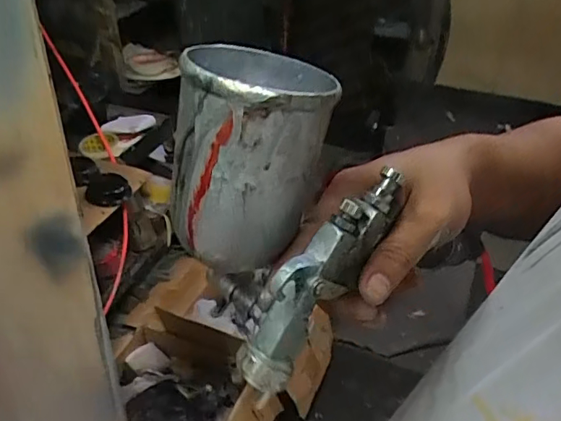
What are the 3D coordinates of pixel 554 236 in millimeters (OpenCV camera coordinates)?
(162, 15, 305)

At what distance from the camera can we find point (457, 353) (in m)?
0.346

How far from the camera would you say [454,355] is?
0.348 m

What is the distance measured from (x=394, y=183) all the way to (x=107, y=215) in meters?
0.878

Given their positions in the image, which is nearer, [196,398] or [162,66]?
[196,398]

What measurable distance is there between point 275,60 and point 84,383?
0.765 m

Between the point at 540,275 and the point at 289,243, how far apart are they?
145 mm

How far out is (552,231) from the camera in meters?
0.312

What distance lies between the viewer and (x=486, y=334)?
12.60 inches

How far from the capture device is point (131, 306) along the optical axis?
158.7cm

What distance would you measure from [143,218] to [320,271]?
3.794ft

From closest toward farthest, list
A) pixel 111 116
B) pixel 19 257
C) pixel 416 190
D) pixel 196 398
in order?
pixel 416 190 → pixel 19 257 → pixel 196 398 → pixel 111 116

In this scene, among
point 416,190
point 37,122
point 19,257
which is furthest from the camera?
point 19,257

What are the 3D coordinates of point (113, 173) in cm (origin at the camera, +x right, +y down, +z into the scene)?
(-35.9, -8.0, 111.2)

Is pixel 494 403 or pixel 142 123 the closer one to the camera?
pixel 494 403

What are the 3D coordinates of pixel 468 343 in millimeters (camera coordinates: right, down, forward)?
(123, 87, 337)

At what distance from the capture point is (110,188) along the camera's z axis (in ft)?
3.592

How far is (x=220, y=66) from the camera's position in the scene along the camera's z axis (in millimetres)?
295

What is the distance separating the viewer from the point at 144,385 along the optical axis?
1311 millimetres

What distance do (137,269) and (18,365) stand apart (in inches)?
18.89

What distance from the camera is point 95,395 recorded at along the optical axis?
893mm

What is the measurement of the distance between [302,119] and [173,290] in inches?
55.83
